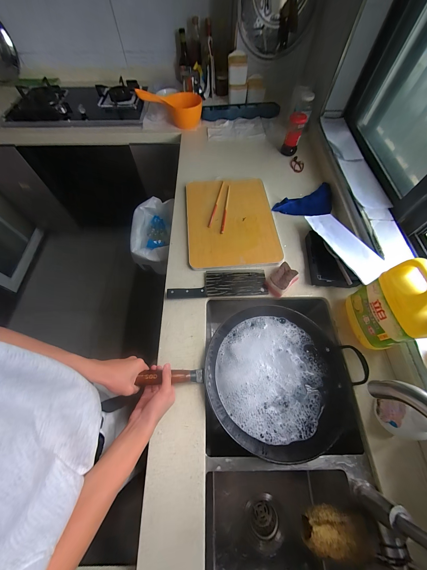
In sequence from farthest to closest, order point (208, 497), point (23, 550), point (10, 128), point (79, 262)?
1. point (79, 262)
2. point (10, 128)
3. point (208, 497)
4. point (23, 550)

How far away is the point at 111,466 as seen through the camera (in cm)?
32.6

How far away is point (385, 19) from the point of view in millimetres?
671

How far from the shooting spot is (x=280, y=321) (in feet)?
2.001

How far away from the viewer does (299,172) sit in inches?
34.33

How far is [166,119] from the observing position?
1009mm

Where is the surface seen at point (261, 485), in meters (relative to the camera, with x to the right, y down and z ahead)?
(0.141, 0.592, 0.610)

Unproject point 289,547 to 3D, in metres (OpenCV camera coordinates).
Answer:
(0.187, 0.647, 0.508)

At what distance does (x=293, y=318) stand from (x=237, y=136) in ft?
3.024

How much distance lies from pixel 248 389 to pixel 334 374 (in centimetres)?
22.2

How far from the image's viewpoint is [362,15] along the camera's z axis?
68.4 cm

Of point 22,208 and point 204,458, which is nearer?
point 204,458

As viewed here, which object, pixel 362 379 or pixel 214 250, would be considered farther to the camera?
pixel 214 250

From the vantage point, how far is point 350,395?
1.615ft

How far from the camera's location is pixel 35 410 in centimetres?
28.1

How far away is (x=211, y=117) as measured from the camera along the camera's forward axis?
1070 millimetres

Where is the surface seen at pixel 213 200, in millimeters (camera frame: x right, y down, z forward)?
(0, -306, 750)

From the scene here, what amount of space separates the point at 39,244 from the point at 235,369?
1814mm

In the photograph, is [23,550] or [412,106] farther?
[412,106]

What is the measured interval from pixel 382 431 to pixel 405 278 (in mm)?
338

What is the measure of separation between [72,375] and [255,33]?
160.9 cm

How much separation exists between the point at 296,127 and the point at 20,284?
1.908 meters

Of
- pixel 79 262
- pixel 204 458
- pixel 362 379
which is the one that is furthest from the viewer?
pixel 79 262
